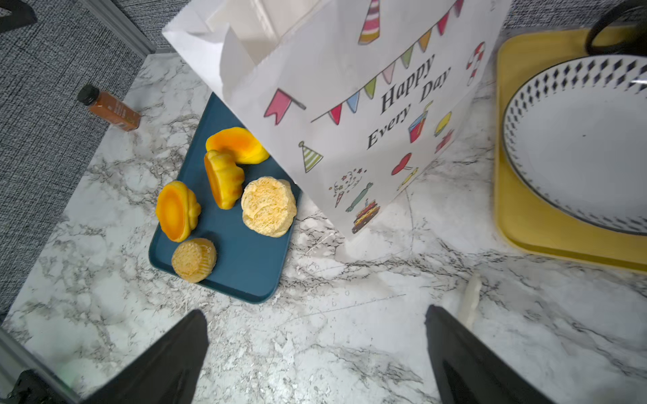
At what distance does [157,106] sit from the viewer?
584 mm

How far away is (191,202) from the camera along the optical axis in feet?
1.26

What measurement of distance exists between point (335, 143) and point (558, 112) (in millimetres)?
343

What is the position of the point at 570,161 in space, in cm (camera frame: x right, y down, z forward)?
(31.6, -4.0, 27.9)

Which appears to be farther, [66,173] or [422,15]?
[66,173]

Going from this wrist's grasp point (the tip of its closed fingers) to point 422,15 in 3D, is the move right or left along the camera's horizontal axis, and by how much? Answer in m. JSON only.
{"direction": "right", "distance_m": 0.061}

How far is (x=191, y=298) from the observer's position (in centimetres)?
37.8

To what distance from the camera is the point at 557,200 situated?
258 millimetres

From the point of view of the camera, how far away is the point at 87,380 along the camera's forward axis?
387 millimetres

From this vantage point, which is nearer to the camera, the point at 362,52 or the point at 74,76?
the point at 362,52

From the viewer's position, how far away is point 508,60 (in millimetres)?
345

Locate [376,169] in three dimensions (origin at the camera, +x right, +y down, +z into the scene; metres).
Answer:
(0.061, -0.025, 0.223)

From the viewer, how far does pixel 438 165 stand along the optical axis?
32.7 centimetres

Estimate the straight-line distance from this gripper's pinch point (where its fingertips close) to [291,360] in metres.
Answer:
0.26

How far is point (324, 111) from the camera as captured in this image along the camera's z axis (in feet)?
0.44

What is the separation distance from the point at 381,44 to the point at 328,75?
3.7cm

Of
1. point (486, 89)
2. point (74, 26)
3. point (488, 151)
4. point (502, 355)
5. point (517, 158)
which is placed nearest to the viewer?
point (502, 355)

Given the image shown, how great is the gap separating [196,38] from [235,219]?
310 millimetres

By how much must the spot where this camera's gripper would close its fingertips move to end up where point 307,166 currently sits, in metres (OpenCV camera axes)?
(-0.006, -0.070, 0.060)

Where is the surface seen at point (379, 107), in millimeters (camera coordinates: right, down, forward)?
(46, -59, 161)

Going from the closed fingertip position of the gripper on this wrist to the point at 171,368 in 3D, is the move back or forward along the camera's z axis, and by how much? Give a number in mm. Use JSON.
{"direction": "back", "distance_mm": 24}

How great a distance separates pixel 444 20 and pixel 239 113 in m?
0.14

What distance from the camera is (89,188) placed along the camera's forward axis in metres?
0.56

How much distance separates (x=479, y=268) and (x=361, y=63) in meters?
0.27

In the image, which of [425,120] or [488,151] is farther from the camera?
[488,151]

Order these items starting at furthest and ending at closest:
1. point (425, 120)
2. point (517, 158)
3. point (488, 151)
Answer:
point (488, 151), point (517, 158), point (425, 120)

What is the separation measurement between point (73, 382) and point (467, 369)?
2.042 feet
